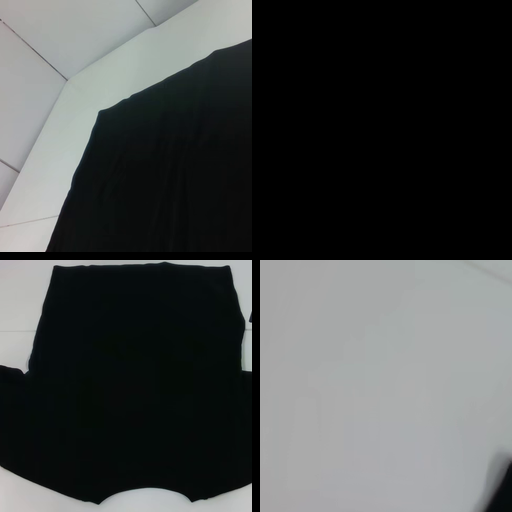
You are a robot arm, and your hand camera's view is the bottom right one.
1. Could you estimate how far the spot at (x=465, y=380) is from the camera?
approx. 32.0 centimetres
2. How far back from the lens is the spot at (x=398, y=438)?
approx. 28.3 centimetres
3. Can you tell how far the spot at (x=363, y=510) is from the camera?
approx. 25.7 centimetres
4. What's the spatial distance between the spot at (x=398, y=438) and the spot at (x=363, y=510)?
approx. 3.9 centimetres
